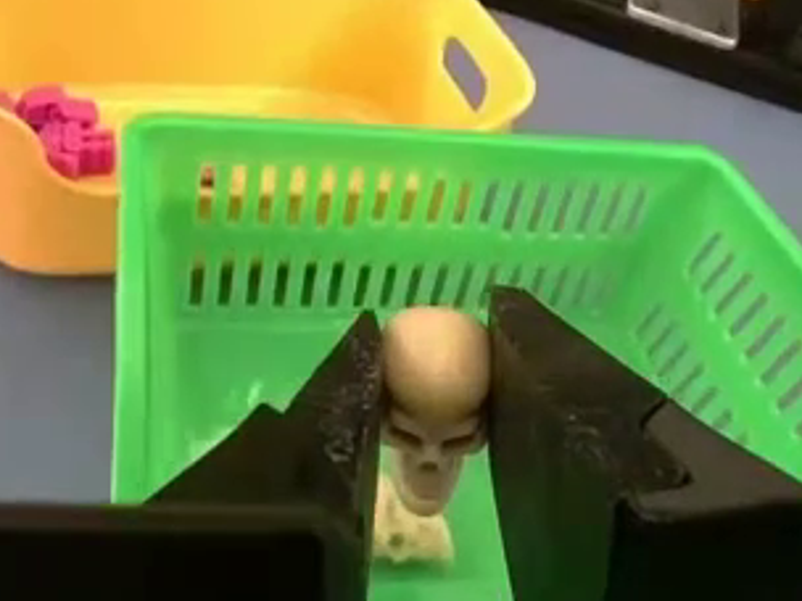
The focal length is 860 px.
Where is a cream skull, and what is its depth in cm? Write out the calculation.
Position in the image: (436, 349)
Endpoints: (436, 309), (436, 512)
Apparent size = 512 - 309 = 203 px
Physical size ≈ 2.5 cm
Distance = focal length · physical size / apparent size = 860 · 2.5 / 203 = 10.6 cm
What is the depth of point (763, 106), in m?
0.368
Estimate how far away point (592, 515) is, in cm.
6.4
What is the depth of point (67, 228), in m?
0.199
